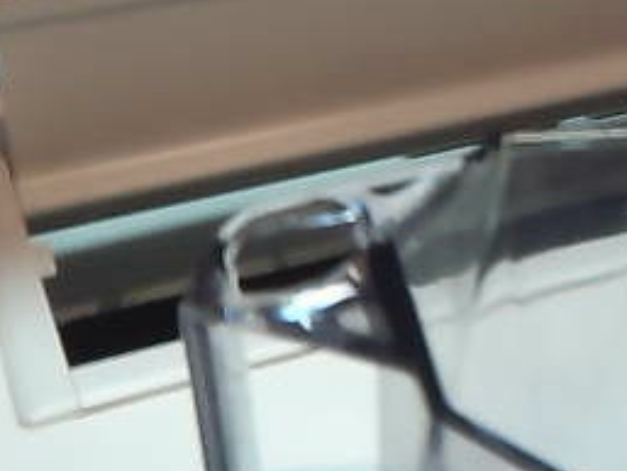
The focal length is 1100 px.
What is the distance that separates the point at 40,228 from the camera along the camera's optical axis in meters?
0.317

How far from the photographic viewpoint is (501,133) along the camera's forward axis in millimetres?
366

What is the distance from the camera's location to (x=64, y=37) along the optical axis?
0.318 metres

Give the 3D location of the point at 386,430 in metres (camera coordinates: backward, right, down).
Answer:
(-0.260, 0.016, 0.044)

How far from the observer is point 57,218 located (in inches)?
12.60

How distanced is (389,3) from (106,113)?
0.320 ft

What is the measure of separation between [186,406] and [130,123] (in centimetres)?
11.0

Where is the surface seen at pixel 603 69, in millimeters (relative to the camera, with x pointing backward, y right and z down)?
(-395, 102, -59)

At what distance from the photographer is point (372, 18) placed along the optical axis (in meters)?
0.353

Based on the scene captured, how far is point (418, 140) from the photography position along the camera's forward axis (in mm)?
361

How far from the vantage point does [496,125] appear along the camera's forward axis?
36.9cm

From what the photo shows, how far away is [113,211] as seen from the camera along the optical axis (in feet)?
1.063

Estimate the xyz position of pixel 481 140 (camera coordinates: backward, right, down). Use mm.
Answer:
(-364, 55, -31)

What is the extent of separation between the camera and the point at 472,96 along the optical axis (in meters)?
0.378
